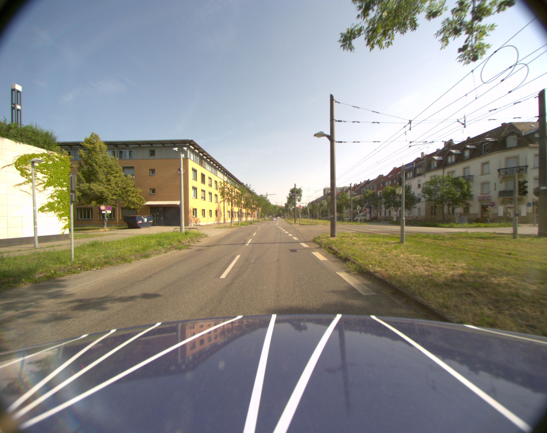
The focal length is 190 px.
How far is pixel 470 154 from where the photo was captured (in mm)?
35956

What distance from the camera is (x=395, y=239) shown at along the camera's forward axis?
39.3 ft

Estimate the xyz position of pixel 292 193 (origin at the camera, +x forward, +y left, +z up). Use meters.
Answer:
(44.75, -4.19, 5.79)

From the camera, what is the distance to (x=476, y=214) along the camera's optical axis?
114 ft

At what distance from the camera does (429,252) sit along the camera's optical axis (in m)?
7.62

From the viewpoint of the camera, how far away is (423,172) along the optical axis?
154ft

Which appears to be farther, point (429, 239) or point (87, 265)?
point (429, 239)

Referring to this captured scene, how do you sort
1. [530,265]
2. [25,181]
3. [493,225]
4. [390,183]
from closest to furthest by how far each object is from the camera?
[530,265]
[25,181]
[493,225]
[390,183]

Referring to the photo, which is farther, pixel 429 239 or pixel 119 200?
pixel 119 200

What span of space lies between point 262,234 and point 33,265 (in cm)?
1425

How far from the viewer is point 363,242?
10820mm

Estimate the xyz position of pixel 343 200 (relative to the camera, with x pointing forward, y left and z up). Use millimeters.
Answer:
(45718, -16380, 4356)

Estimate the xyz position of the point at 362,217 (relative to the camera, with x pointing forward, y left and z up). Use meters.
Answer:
(60.69, -27.89, 0.53)

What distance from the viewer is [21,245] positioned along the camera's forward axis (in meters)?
10.9

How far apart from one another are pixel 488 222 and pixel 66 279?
148ft

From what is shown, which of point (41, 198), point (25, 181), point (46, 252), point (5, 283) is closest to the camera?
point (5, 283)

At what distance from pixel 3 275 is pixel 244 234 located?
47.3ft

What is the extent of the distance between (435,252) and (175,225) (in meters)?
33.1

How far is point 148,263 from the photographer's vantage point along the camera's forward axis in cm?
774

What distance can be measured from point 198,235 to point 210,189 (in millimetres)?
26187

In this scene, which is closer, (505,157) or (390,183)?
(505,157)

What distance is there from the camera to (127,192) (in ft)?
86.1

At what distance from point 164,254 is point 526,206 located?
140ft
